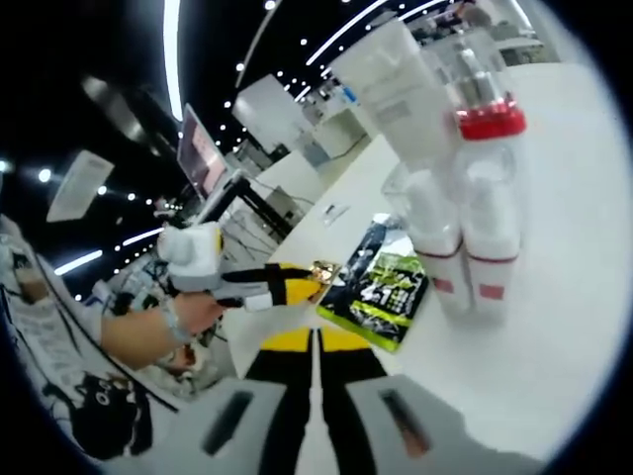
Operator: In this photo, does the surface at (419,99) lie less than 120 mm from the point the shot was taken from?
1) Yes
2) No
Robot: 1)
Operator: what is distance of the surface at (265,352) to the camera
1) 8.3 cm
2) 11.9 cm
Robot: 1)
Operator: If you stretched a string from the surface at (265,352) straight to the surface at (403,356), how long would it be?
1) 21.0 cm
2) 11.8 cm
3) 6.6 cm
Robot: 2)
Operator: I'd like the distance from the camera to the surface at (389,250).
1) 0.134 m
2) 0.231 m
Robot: 2)
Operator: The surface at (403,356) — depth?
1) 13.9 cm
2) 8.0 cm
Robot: 1)
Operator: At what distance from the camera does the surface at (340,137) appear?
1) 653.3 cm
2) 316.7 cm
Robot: 2)
